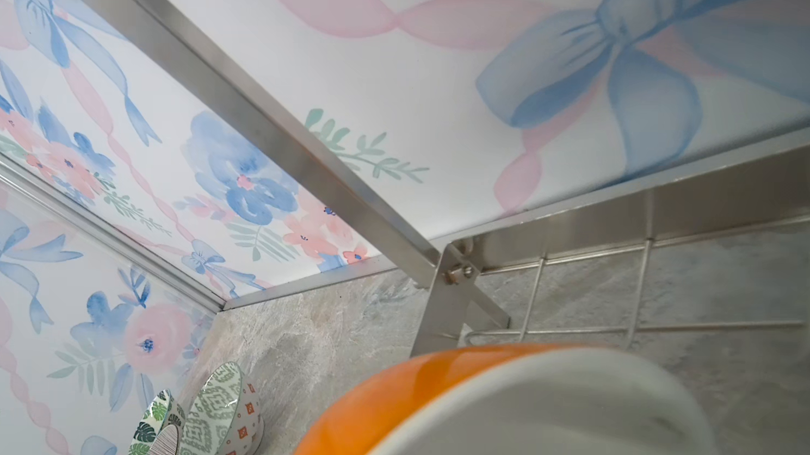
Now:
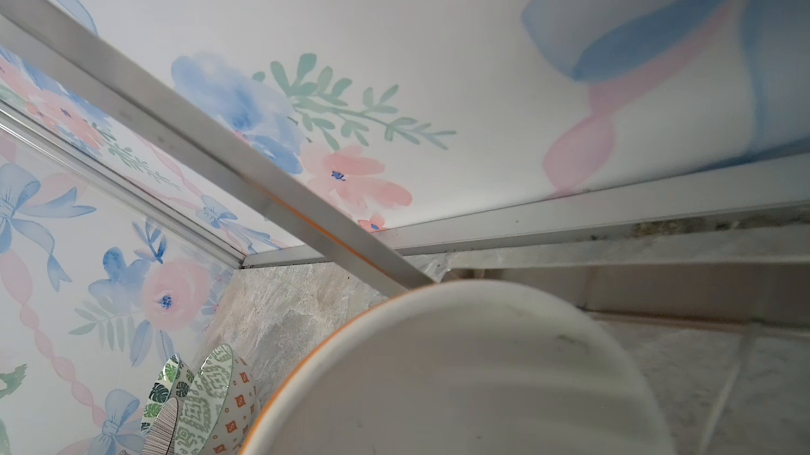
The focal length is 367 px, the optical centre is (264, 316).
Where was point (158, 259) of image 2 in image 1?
[141, 303]
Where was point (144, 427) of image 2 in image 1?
out of view
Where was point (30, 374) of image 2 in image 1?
[2, 420]
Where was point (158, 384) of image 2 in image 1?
[143, 423]
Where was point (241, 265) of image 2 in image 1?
[222, 309]
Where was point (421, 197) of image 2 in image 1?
hidden
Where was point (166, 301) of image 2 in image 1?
[147, 344]
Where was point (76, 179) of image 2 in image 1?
[65, 226]
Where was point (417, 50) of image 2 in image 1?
[403, 106]
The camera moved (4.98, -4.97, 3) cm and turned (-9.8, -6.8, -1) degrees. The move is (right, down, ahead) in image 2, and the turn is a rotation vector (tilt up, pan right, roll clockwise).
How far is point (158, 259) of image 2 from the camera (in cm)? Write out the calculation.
In image 1: (141, 303)
Lens distortion: small
With the camera's turn undone = (141, 303) rotated by (9.8, 6.8, 1) degrees = (187, 239)
Shift in x = 187 - 158 = 29 px
Pixels from centre = 187 - 264 = -77 px
Depth = (focal length * move right - pixels from centre * move ahead) / shift = (367 * 4.98 - (-77) * 3) / 29 = (1827.66 - (-231)) / 29 = 2058.66 / 29 = 71.0 cm
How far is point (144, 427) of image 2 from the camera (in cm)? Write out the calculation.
In image 1: out of view, so can't triangulate
Depth by eye: about 56.6 cm
